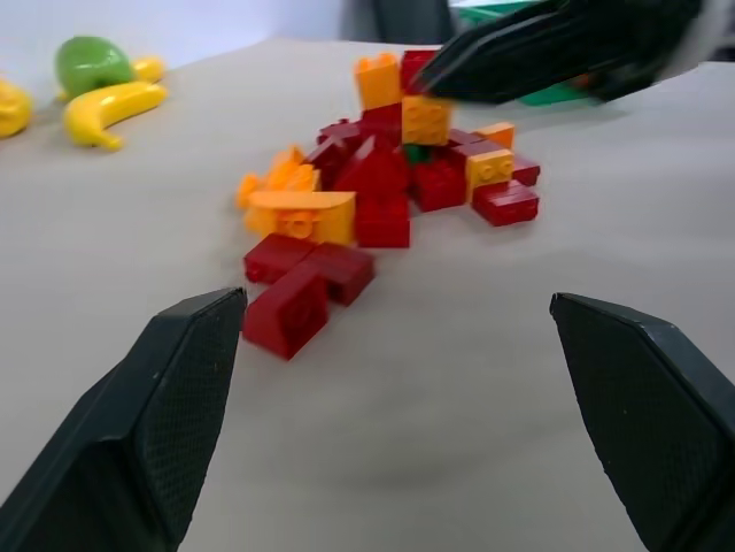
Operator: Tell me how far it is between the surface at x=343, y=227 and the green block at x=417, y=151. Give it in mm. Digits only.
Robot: 85
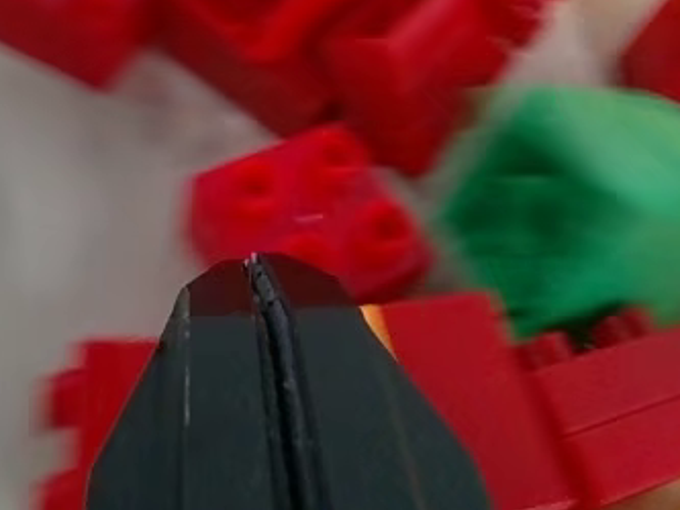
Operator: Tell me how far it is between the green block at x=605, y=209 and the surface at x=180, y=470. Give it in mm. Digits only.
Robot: 81
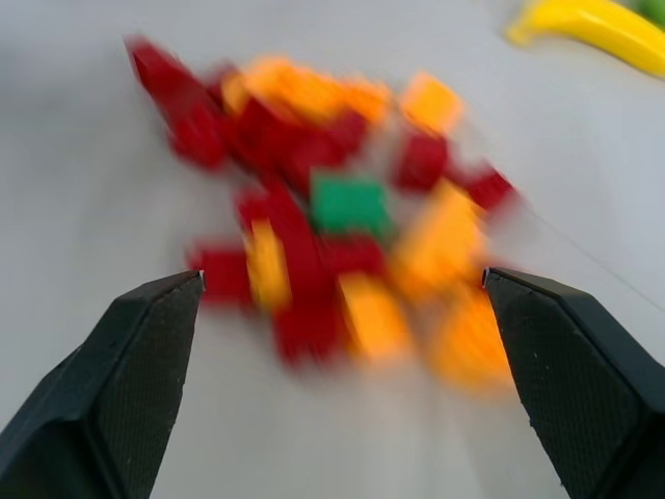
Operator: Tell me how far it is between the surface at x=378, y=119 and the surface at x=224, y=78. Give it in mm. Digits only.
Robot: 102
